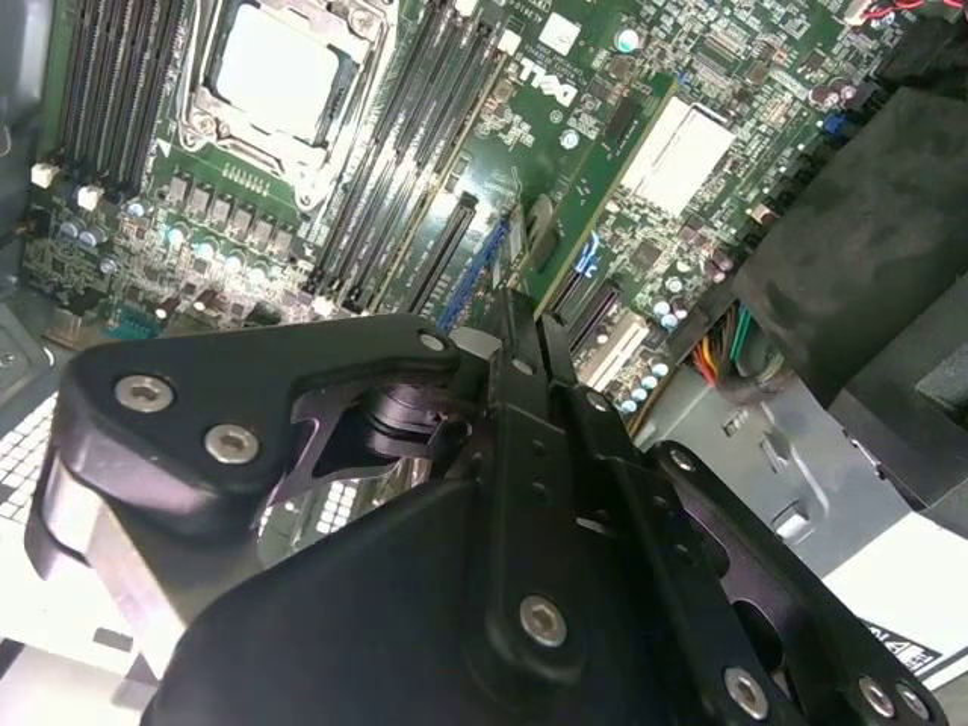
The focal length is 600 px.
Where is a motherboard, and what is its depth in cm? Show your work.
Location: (269, 162)
Edges: (31, 206), (775, 206)
Apparent size = 775 − 31 = 744 px
Real size ≈ 35.4 cm
Distance = focal length × real size ÷ apparent size = 600 × 35.4 ÷ 744 = 28.5 cm
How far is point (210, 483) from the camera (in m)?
0.07
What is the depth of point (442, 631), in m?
0.07
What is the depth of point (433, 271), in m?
0.29
